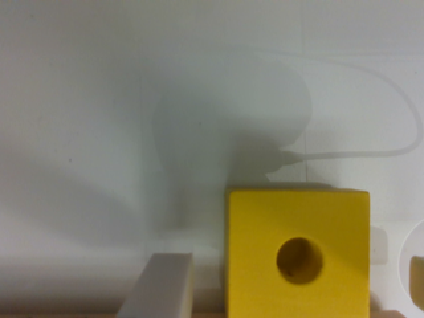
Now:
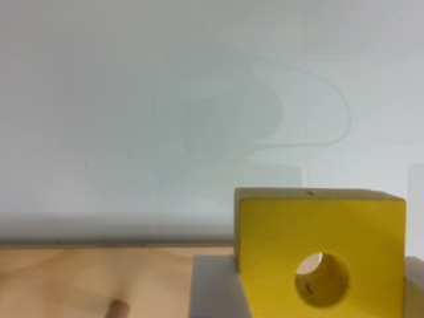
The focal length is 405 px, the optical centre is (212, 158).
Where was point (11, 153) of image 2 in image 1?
out of view
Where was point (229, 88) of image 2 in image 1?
[244, 40]
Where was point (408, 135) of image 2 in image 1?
out of view
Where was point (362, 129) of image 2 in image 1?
out of view
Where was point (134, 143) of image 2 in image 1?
[77, 135]
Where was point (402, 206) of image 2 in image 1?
moved
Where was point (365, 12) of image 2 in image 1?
out of view
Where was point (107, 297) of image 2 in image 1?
out of view
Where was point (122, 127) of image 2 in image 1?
[56, 107]
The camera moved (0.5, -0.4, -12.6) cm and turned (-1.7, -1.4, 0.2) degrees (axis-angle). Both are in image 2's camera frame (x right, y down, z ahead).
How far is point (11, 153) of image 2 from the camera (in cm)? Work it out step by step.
Same point in image 1: out of view, so can't triangulate
Depth by eye ≈ 29.6 cm
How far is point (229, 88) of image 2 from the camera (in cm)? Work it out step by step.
Same point in image 1: (244, 40)
Lens distortion: small
Corrected for the turn = (244, 40) rotated by (1.7, 1.4, -0.2) degrees = (254, 26)
Shift in y = 26 - 88 = -62 px
Pixels from centre = 26 - 158 = -132 px
Depth = (focal length × move down - pixels from centre × move ahead) / shift = (405 × (-0.4) - (-132) × (-12.6)) / (-62) = (-162 - 1663.2) / (-62) = -1825.2 / (-62) = 29.4 cm
